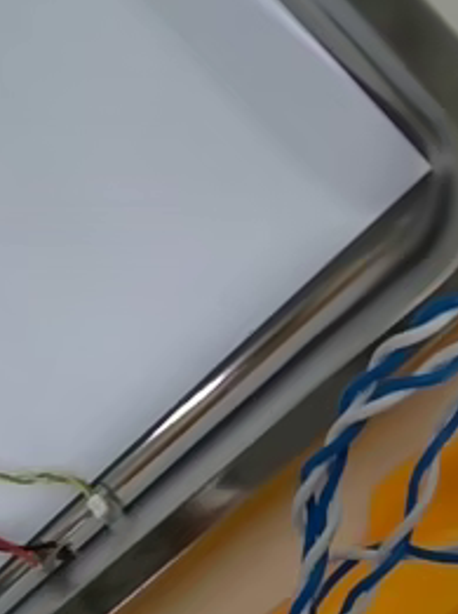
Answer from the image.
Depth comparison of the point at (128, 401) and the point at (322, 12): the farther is the point at (128, 401).
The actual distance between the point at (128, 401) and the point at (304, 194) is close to 0.075 m.
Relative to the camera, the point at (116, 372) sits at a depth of 0.255 m.
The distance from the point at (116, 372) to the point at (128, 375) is 0.003 m.
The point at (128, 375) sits 0.255 m from the camera.
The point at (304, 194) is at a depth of 0.235 m.
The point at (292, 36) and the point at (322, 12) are 0.012 m apart.
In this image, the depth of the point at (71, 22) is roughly 0.235 m.
